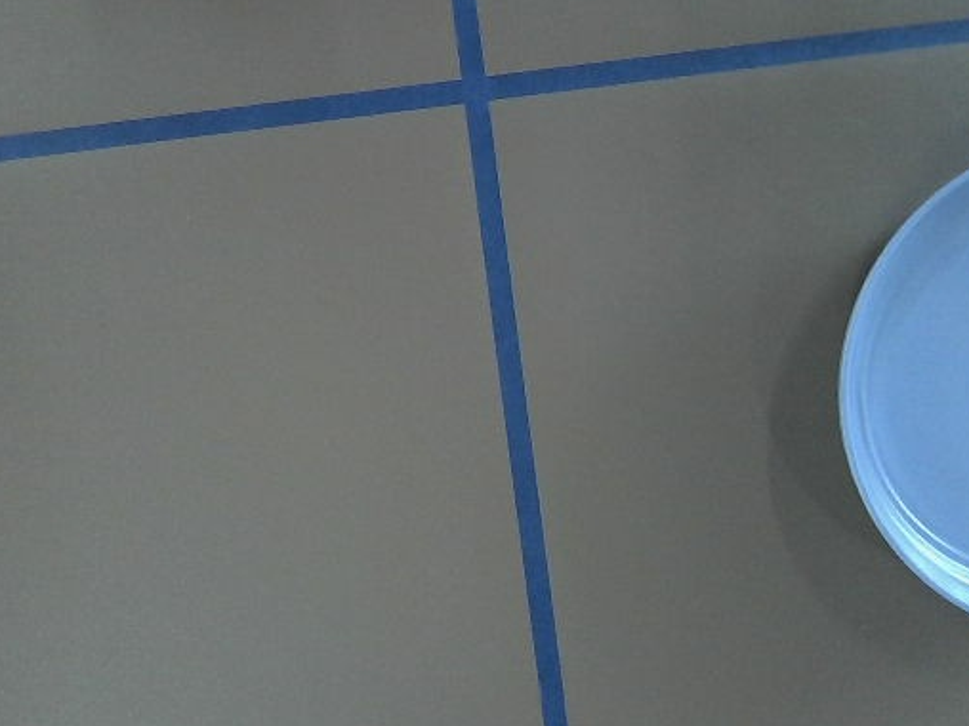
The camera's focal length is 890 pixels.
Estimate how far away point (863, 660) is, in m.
0.374
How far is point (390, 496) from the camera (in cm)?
36.7
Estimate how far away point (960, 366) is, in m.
0.366
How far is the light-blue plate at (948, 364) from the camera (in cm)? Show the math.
True span ≈ 16.0 cm
Edge pixels: (948, 185), (948, 597)
Apparent span = 597 − 185 = 412 px
Depth = focal length × true span / apparent span = 890 × 16.0 / 412 = 34.6 cm
